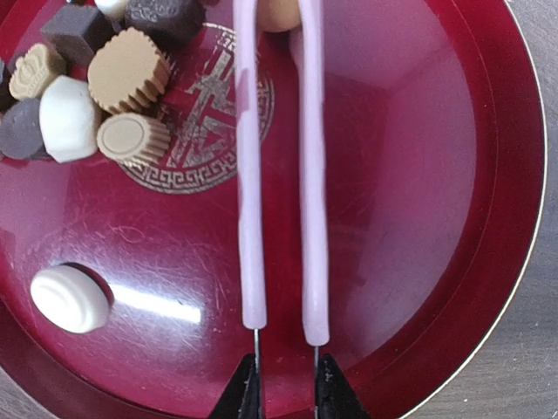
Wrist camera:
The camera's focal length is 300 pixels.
Query: Who is nearer to the camera, point (445, 56) or point (152, 85)? Answer in JSON.
Result: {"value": "point (152, 85)"}
Query: What depth would a depth sensor at the camera report for point (366, 127)? [meters] Answer in JSON.
Result: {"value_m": 0.109}
Query: How far is point (366, 127) located from point (152, 85)? [meters] Answer in JSON.
Result: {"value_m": 0.081}
Query: I'd like the distance from the camera to point (119, 167). [meters] Answer in JSON.
Result: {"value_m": 0.103}
Query: Tell me the distance from the viewpoint to point (289, 179). [meters] Answer in JSON.
Result: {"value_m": 0.108}
